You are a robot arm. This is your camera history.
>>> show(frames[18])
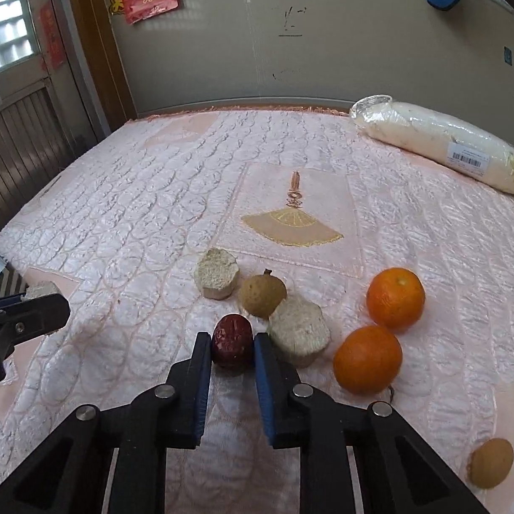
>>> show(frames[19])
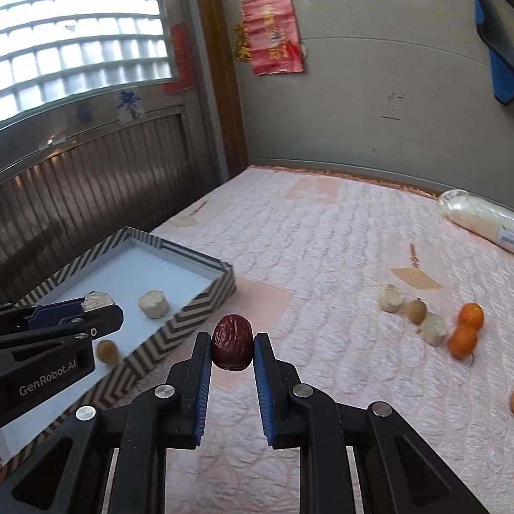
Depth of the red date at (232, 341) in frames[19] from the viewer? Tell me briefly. Around 114 mm.
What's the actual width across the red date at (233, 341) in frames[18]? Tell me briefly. I'd estimate 19 mm.
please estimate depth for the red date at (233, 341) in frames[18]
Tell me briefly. Maybe 114 mm.
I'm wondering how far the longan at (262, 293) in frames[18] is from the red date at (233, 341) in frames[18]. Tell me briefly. Somewhere around 30 mm.
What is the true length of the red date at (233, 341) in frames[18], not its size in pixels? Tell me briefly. Somewhere around 28 mm.
